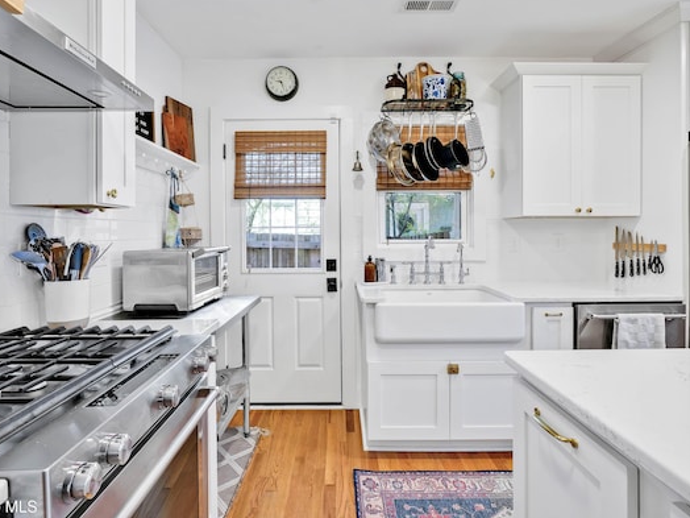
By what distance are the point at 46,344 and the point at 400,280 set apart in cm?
228

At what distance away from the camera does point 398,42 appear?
3003 mm

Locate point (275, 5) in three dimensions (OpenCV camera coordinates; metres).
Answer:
(-0.37, -1.36, 2.51)

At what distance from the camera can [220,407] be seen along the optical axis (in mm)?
1967

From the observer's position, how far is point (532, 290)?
2.83 meters

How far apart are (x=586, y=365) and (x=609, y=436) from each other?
1.30ft

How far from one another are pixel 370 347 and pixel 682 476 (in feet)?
6.37

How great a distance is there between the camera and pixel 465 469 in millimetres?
2436

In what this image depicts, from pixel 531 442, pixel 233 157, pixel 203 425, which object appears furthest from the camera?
pixel 233 157

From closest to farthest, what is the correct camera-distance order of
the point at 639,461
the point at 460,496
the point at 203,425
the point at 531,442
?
the point at 639,461, the point at 531,442, the point at 203,425, the point at 460,496

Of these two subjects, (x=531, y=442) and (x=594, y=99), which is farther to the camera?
(x=594, y=99)

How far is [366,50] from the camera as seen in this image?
10.2 feet

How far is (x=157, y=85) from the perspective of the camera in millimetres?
2808

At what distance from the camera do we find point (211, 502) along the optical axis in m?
1.62

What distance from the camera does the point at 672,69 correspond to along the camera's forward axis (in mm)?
2683

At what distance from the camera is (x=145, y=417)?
1.04 meters

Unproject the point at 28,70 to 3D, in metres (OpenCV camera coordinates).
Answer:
(-0.82, -0.49, 1.21)

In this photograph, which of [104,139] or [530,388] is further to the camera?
[104,139]

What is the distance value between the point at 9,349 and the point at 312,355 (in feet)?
7.22

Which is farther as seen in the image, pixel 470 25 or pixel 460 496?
pixel 470 25

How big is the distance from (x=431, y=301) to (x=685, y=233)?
1.46 meters

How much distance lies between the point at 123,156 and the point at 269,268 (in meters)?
1.60

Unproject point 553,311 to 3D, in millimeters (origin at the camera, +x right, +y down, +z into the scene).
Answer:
(1126, 283, 2572)
